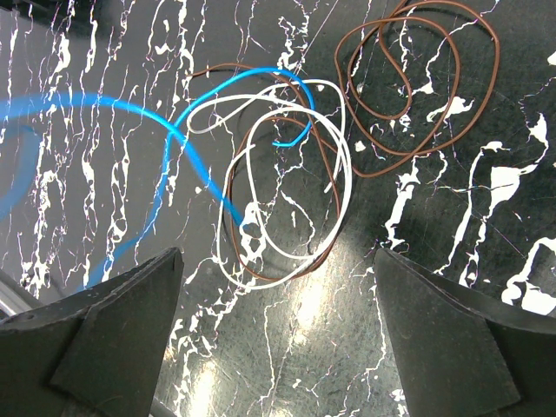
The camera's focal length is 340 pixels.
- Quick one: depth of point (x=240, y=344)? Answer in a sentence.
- The estimated depth of point (x=240, y=344) from the camera is 25.9 cm.
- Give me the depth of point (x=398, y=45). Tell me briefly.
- From the lens, point (x=398, y=45) is about 19.9 cm away.
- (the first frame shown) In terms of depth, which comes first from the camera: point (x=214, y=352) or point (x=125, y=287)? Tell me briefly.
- Depth-wise, of point (x=214, y=352) and point (x=125, y=287), the nearer is point (x=125, y=287).
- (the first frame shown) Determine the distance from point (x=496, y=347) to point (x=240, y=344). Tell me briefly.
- The distance from point (x=496, y=347) to point (x=240, y=344) is 22.1 cm.
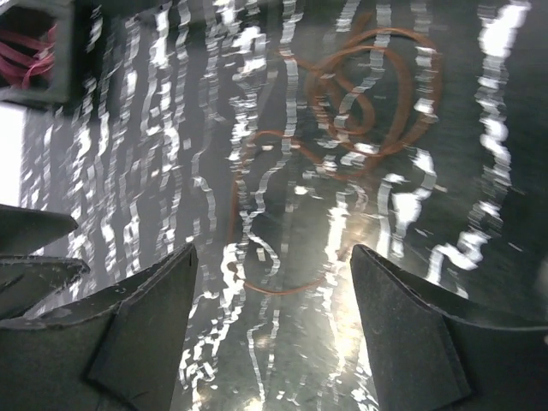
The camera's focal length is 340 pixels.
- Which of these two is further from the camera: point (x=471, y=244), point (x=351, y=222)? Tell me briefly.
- For point (x=471, y=244) versus point (x=351, y=222), the deeper object is point (x=351, y=222).
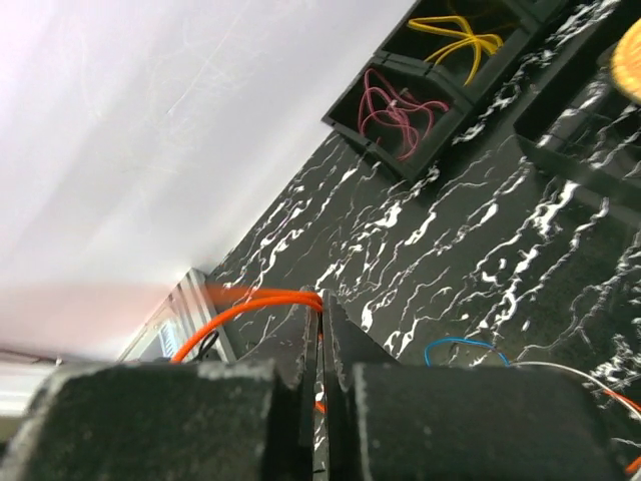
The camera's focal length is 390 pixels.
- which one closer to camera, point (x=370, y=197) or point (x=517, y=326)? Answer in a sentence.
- The nearer to the camera, of point (x=370, y=197) and point (x=517, y=326), is point (x=517, y=326).
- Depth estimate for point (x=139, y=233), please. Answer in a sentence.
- In this image, the depth of point (x=139, y=233) is roughly 70.4 cm.
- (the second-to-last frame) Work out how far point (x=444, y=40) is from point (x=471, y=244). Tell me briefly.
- Between point (x=444, y=40) and point (x=471, y=244), the distance is 12.4 cm.
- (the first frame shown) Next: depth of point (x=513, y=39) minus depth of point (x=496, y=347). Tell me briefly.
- Depth-wise, point (x=513, y=39) exceeds point (x=496, y=347) by 10.6 cm.
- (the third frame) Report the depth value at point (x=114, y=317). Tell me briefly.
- The depth at point (x=114, y=317) is 77.5 cm.
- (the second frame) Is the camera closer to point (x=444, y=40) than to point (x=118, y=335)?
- no
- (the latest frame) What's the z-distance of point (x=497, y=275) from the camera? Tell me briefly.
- The camera is separated from point (x=497, y=275) by 40.9 cm.
